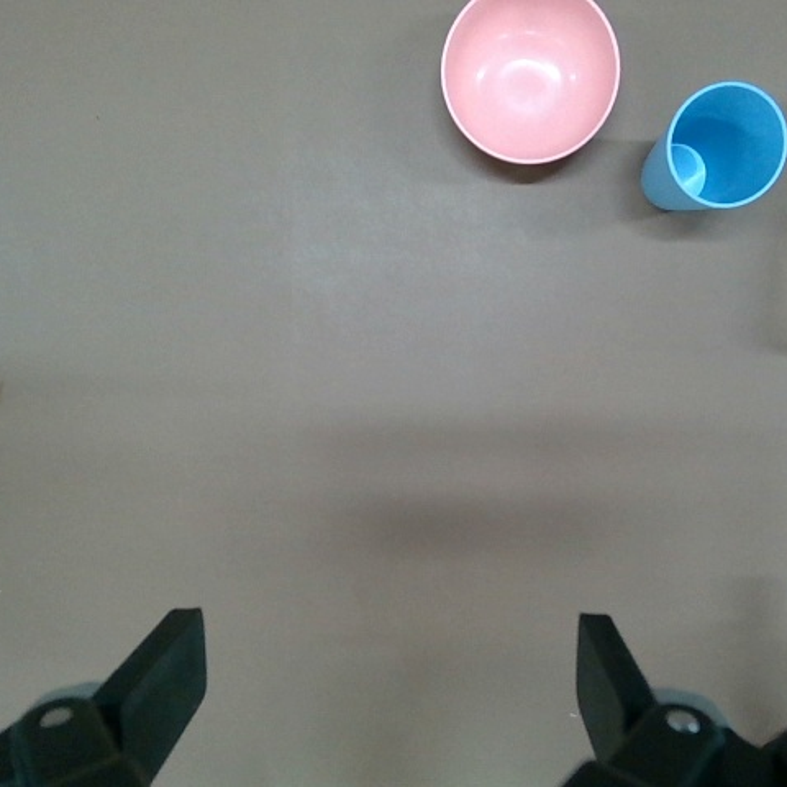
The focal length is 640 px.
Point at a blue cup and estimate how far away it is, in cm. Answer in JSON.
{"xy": [720, 154], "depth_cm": 50.0}
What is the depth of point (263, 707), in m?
0.607
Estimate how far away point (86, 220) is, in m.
0.545
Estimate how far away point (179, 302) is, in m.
0.554
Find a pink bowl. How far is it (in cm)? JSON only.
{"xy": [530, 66], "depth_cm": 50.9}
